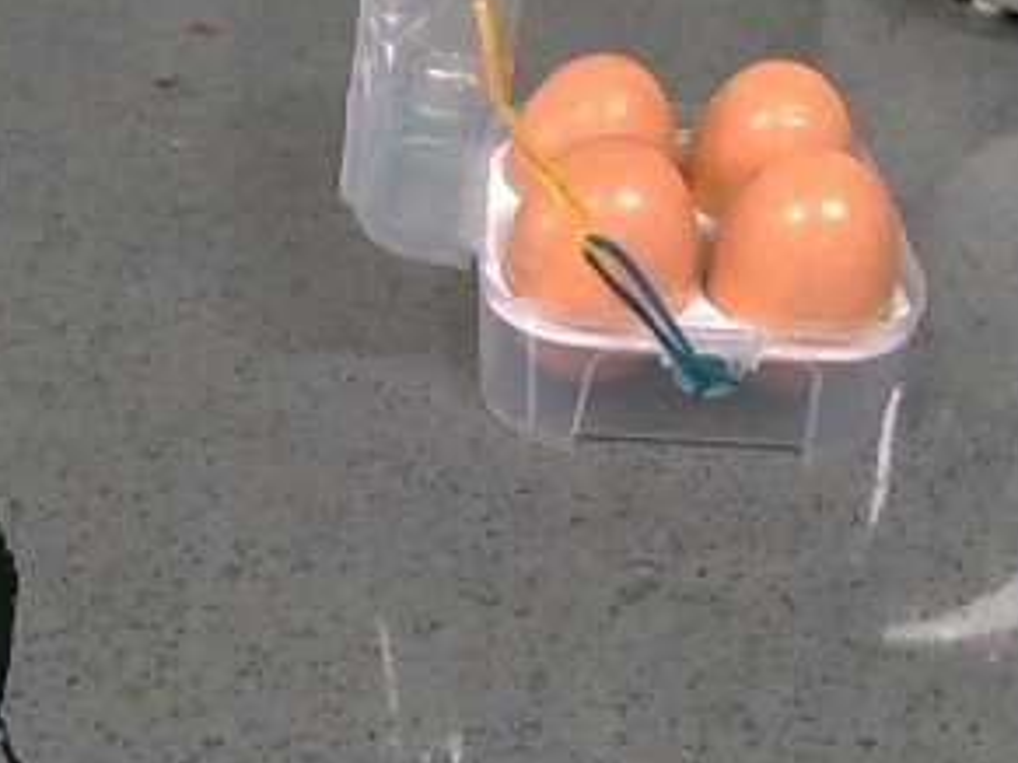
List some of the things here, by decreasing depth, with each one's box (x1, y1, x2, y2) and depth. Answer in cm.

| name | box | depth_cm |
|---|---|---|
| brown egg | [507, 52, 675, 196] | 34.0 |
| brown egg | [686, 60, 854, 217] | 33.8 |
| clear plastic egg carton | [479, 144, 927, 462] | 30.9 |
| brown egg | [504, 136, 700, 322] | 30.3 |
| brown egg | [707, 150, 899, 332] | 30.1 |

